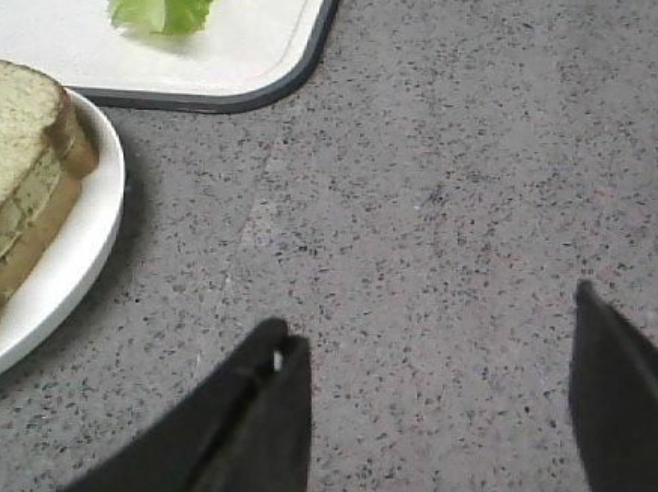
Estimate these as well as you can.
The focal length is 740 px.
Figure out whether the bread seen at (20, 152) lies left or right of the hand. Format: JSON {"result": "left"}
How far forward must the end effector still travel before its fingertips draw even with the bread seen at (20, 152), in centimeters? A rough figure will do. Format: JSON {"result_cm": 20}
